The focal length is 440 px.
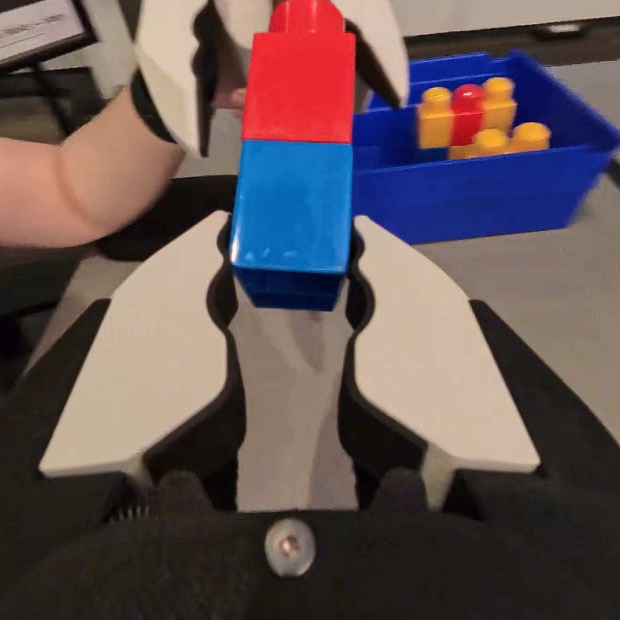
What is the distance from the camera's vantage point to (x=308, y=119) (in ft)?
0.384

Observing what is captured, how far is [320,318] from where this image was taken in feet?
1.261

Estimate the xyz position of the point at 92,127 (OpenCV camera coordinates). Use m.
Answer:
(-0.199, -0.171, 0.369)

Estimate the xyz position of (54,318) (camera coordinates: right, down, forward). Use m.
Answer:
(-0.240, 0.001, 0.406)

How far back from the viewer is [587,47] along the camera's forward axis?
7.691ft

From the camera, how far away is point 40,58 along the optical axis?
727mm

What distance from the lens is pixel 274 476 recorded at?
1.013ft

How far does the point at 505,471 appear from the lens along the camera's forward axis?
68 mm

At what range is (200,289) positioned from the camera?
9.6 cm

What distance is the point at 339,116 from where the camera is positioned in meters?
0.117

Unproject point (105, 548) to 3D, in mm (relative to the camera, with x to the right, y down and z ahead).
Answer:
(-24, 26, 55)

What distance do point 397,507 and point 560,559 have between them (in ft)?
0.064

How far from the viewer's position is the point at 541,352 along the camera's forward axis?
349 mm
